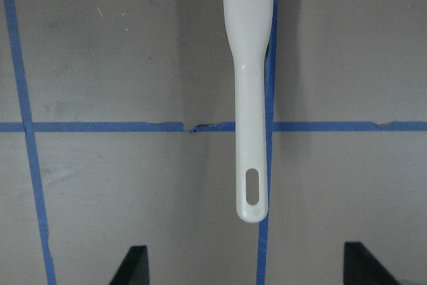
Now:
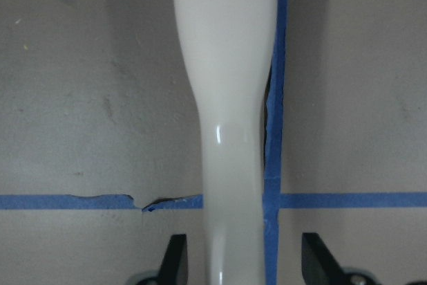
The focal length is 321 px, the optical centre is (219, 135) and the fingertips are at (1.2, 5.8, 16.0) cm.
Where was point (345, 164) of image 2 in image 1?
[311, 103]
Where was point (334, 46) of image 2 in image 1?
[304, 32]
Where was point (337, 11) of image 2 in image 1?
[306, 12]
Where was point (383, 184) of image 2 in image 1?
[334, 116]
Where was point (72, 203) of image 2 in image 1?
[146, 127]
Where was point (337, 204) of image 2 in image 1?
[307, 129]
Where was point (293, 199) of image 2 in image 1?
[281, 125]
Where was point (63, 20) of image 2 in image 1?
[150, 14]
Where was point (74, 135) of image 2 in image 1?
[151, 84]
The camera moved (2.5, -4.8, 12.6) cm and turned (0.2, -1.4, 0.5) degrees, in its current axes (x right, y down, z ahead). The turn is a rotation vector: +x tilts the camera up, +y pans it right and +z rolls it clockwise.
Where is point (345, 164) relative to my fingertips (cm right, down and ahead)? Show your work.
Same point in image 1: (311, 103)
Lens distortion: small
Corrected for the turn = (311, 103) rotated by (-0.2, 1.4, -0.5) degrees = (319, 103)
Parallax in y = 103 - 164 = -61 px
Pixels from centre = 103 - 135 = -32 px
Depth = (focal length * move down - pixels from centre * move ahead) / parallax = (321 * (-4.8) - (-32) * 12.6) / (-61) = (-1540.8 - (-403.2)) / (-61) = -1137.6 / (-61) = 18.6 cm
Right of the camera = (x - centre x) * depth / focal length = (345 - 219) * 18.6 / 321 = 7.3 cm
Down from the camera = (y - centre y) * depth / focal length = (164 - 135) * 18.6 / 321 = 1.7 cm
Offset = (right, down, depth) - fingertips = (7.3, 1.7, 18.6) - (1.2, 5.8, 16.0) = (6.1, -4.1, 2.6) cm
Between the fingers? no
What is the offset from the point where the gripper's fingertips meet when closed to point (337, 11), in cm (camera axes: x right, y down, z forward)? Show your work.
Same point in image 1: (306, 12)
Lens distortion: small
Corrected for the turn = (306, 12) rotated by (-0.2, 1.4, -0.5) degrees = (313, 12)
Parallax in x = 313 - 337 = -24 px
Pixels from centre = 313 - 219 = 94 px
Depth = (focal length * move right - pixels from centre * move ahead) / parallax = (321 * 2.5 - 94 * 12.6) / (-24) = (802.5 - 1184.4) / (-24) = -381.9 / (-24) = 15.9 cm
Right of the camera = (x - centre x) * depth / focal length = (337 - 219) * 15.9 / 321 = 5.8 cm
Down from the camera = (y - centre y) * depth / focal length = (11 - 135) * 15.9 / 321 = -6.1 cm
Offset = (right, down, depth) - fingertips = (5.8, -6.1, 15.9) - (1.2, 5.8, 16.0) = (4.6, -11.9, -0.1) cm
Between the fingers? no
